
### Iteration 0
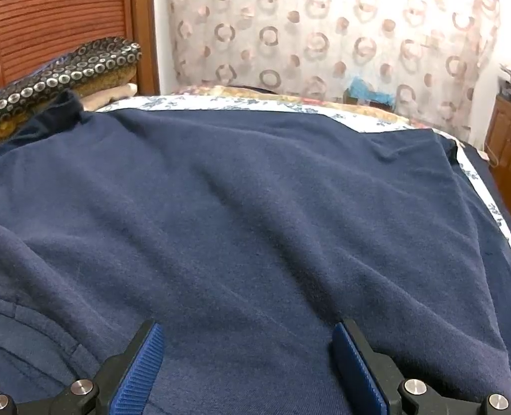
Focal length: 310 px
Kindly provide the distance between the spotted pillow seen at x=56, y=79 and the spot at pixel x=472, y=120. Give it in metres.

Approximately 2.198 m.

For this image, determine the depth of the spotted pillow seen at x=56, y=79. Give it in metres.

The spotted pillow seen at x=56, y=79 sits about 0.334 m away.

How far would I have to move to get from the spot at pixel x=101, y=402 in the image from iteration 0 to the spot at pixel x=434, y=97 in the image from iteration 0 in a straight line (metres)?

Somewhere around 2.140 m.

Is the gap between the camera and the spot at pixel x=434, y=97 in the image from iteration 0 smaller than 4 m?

Yes.


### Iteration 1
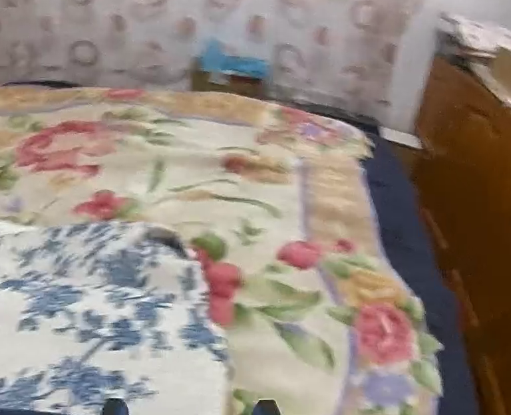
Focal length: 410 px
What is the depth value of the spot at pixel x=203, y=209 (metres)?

I'd say 0.752 m.

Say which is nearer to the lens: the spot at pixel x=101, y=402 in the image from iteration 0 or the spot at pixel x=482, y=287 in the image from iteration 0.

The spot at pixel x=101, y=402 in the image from iteration 0, it seems.

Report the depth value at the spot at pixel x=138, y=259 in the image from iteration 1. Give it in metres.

0.502 m, roughly.

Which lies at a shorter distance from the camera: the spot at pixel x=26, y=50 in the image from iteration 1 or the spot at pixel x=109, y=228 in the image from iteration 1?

The spot at pixel x=109, y=228 in the image from iteration 1 is the nearer one.

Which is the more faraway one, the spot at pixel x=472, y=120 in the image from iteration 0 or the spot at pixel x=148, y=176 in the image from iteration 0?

The spot at pixel x=472, y=120 in the image from iteration 0 is the farther one.

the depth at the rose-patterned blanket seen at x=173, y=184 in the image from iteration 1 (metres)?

Estimated at 0.814 m.

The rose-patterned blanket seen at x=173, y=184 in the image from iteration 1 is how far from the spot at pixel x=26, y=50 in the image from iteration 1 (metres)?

Approximately 1.457 m.

